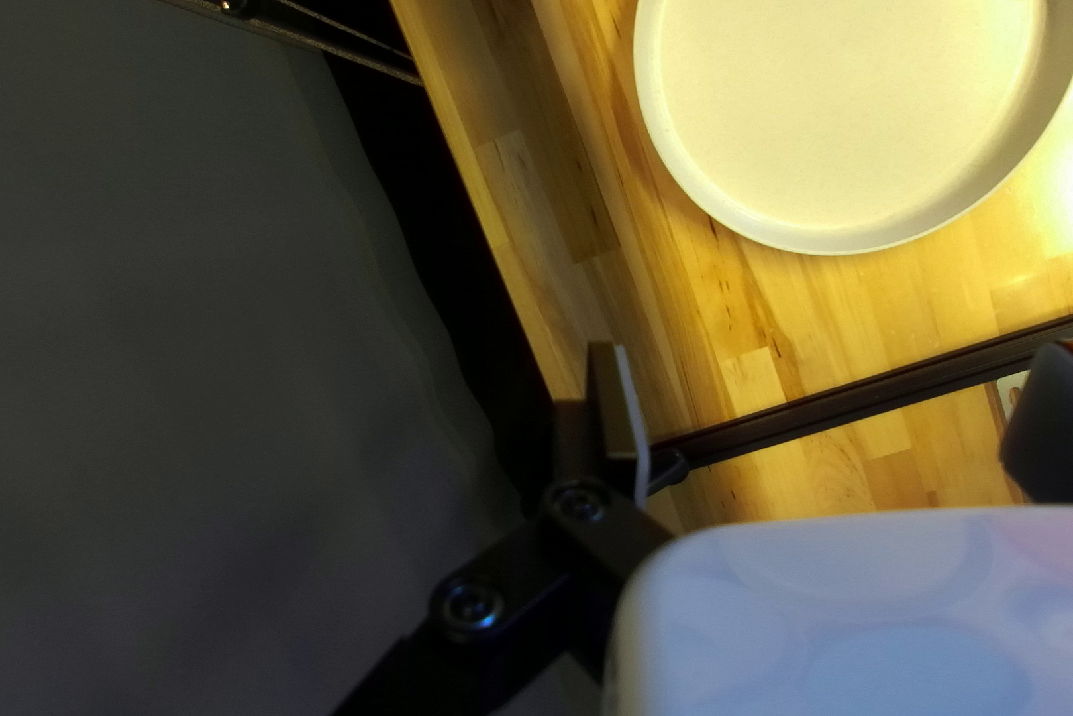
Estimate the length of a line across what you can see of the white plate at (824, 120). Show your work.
Physical span ≈ 22.6 cm
Edge pixels: (646, 127), (1045, 127)
Span in the image = 1045 - 646 = 399 px
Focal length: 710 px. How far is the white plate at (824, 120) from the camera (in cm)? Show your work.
Distance from the camera = focal length * physical span / span in the image = 710 * 22.6 / 399 = 40.2 cm
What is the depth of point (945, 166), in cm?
43.0
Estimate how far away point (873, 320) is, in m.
0.469
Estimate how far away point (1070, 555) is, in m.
0.074
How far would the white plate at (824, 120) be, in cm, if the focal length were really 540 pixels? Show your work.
Distance from the camera = focal length * physical span / span in the image = 540 * 22.6 / 399 = 30.6 cm
